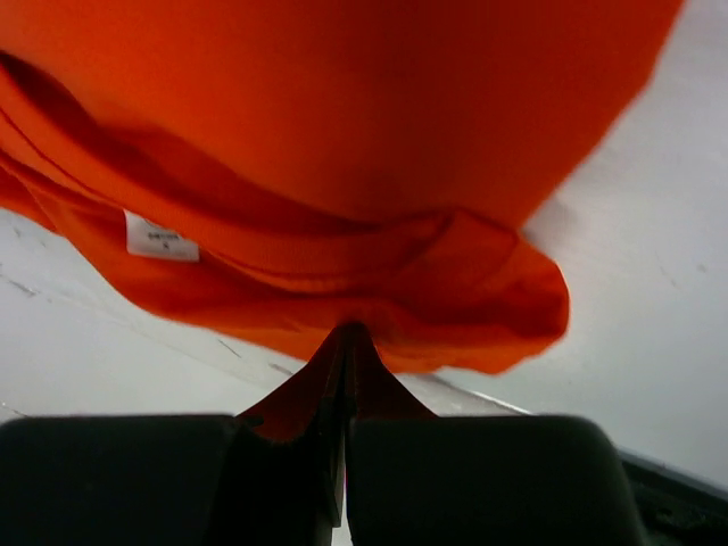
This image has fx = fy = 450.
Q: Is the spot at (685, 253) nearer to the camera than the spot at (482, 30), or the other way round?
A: the spot at (482, 30)
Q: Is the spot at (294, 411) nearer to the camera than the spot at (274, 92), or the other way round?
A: the spot at (294, 411)
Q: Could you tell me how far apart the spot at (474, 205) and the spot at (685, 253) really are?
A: 7.5 cm
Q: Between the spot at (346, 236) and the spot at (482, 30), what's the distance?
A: 6.6 cm
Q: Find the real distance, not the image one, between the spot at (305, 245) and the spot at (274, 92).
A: 4.6 cm
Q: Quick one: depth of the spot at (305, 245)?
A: 13.9 cm
